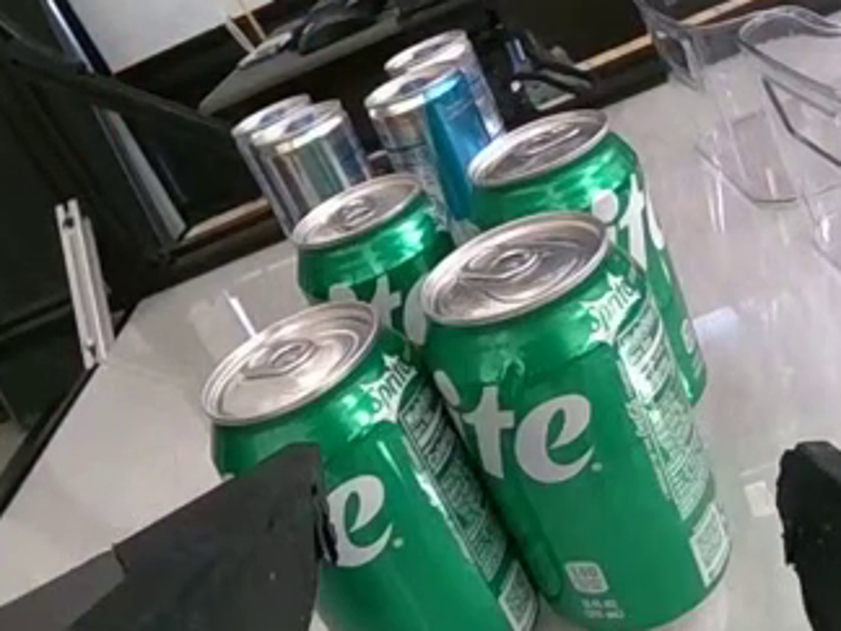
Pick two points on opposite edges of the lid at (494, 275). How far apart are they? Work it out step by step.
Real span ~ 5.2 cm
Edges: (421, 300), (605, 238)
Span in pixels = sqrt((605 - 421)**2 + (300 - 238)**2) = 194 px
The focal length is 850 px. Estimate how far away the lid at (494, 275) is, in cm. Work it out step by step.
Depth = focal length * real span / span in pixels = 850 * 5.2 / 194 = 22.8 cm
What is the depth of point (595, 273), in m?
0.215
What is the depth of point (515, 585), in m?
0.263
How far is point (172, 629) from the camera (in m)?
0.065
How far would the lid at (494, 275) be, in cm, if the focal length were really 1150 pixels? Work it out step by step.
Depth = focal length * real span / span in pixels = 1150 * 5.2 / 194 = 30.8 cm
